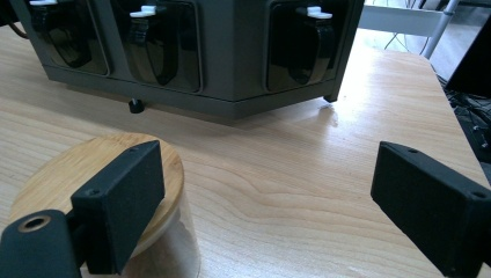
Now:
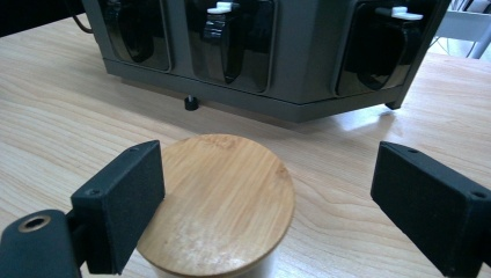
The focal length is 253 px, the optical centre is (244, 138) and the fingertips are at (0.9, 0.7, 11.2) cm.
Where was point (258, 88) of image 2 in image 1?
[193, 88]
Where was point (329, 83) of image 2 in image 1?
[260, 80]
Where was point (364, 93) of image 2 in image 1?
[295, 88]
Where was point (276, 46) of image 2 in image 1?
[202, 47]
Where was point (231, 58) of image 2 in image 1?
[166, 59]
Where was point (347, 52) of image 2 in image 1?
[271, 50]
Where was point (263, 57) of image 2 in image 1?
[193, 58]
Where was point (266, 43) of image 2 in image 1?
[195, 44]
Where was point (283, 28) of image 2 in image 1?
[207, 29]
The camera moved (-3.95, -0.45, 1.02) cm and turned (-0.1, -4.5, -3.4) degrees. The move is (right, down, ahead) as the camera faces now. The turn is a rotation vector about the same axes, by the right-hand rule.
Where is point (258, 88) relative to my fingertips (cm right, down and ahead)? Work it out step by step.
Match in image 1: (193, 88)
Lens distortion: small
Without the rotation = (193, 88) rotated by (0.1, 4.5, 3.4) degrees = (216, 86)
Shift in x = 216 - 258 = -42 px
Pixels from centre = 216 - 244 = -28 px
Depth = (focal length · move right - pixels from centre · move ahead) / shift = (253 · (-3.95) - (-28) · 1.02) / (-42) = (-999.35 - (-28.56)) / (-42) = -970.79 / (-42) = 23.1 cm
Right of the camera = (x - centre x) · depth / focal length = (258 - 244) · 23.1 / 253 = 1.3 cm
Down from the camera = (y - centre y) · depth / focal length = (88 - 138) · 23.1 / 253 = -4.6 cm
From the fingertips = (right, down, depth) - fingertips = (1.3, -4.6, 23.1) - (0.9, 0.7, 11.2) = (0.4, -5.3, 11.9) cm
Between the fingers? no
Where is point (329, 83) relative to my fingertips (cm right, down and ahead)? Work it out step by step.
Match in image 1: (260, 80)
Lens distortion: small
Without the rotation = (260, 80) rotated by (0.1, 4.5, 3.4) degrees = (284, 81)
Shift in x = 284 - 329 = -45 px
Pixels from centre = 284 - 244 = 40 px
Depth = (focal length · move right - pixels from centre · move ahead) / shift = (253 · (-3.95) - 40 · 1.02) / (-45) = (-999.35 - 40.8) / (-45) = -1040.15 / (-45) = 23.1 cm
Right of the camera = (x - centre x) · depth / focal length = (329 - 244) · 23.1 / 253 = 7.8 cm
Down from the camera = (y - centre y) · depth / focal length = (83 - 138) · 23.1 / 253 = -5.0 cm
From the fingertips = (right, down, depth) - fingertips = (7.8, -5.0, 23.1) - (0.9, 0.7, 11.2) = (6.9, -5.7, 11.9) cm
Between the fingers? no
